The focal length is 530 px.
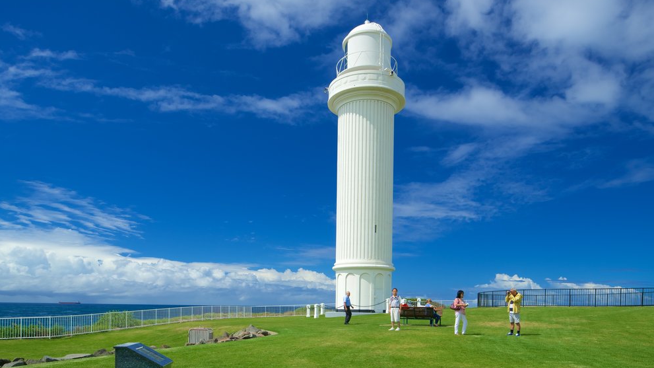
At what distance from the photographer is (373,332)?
19.5 metres

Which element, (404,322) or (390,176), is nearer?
(404,322)

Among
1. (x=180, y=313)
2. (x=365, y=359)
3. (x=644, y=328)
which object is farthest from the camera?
(x=180, y=313)

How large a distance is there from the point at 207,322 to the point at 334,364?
18.2 m

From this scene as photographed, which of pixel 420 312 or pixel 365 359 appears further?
pixel 420 312

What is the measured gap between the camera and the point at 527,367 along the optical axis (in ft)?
42.0

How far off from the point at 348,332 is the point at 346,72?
2009 centimetres

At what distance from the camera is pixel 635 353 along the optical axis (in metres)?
15.1

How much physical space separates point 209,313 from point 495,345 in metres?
21.2

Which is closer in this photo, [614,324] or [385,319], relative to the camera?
[614,324]

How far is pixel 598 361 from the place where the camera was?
13.8 metres

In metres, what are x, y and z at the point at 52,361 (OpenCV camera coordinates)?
(-8.23, 5.32, 15.77)

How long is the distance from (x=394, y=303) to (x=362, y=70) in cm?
1819

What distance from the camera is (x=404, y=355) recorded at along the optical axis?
14418 mm

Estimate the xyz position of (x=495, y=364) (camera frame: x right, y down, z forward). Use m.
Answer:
(4.24, 4.52, 13.21)

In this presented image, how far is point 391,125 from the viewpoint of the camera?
35.1m

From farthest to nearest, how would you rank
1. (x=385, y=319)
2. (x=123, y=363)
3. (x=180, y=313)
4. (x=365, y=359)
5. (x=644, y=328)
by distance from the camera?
(x=180, y=313), (x=385, y=319), (x=644, y=328), (x=365, y=359), (x=123, y=363)

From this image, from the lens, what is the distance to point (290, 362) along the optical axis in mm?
13592

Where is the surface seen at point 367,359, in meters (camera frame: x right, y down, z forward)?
(1.06, 4.62, 13.87)

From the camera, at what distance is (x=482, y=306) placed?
120ft

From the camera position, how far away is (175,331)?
26277 mm

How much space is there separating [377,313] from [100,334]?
51.2 ft

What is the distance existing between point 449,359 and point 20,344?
20383 mm
